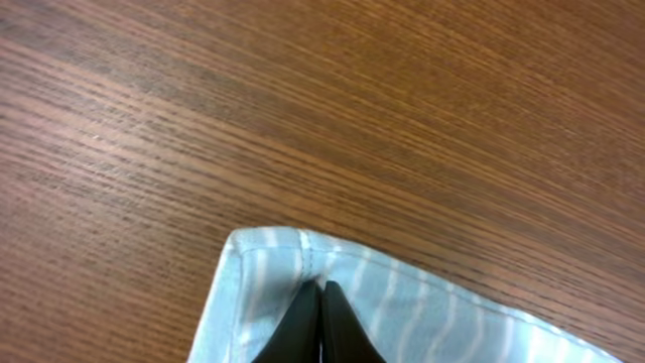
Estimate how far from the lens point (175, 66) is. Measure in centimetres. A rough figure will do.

Its depth is about 10 cm.

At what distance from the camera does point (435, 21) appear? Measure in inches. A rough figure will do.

Depth: 5 in.

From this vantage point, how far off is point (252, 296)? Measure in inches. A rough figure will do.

4 in.

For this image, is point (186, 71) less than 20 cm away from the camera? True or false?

True

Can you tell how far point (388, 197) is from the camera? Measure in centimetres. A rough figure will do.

I'd say 11 cm.

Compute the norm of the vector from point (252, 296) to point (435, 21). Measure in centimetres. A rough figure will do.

I get 12 cm.

